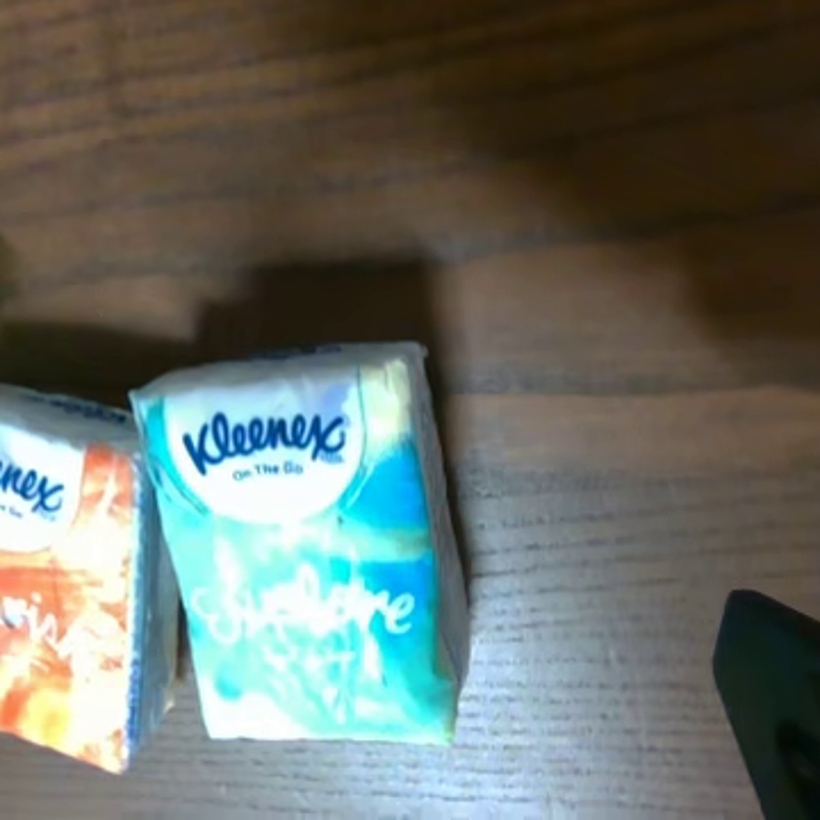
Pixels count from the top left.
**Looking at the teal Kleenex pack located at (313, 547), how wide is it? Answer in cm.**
5.1cm

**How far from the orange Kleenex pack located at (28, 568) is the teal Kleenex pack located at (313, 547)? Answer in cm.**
5.9cm

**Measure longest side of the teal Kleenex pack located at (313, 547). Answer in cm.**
7.2cm

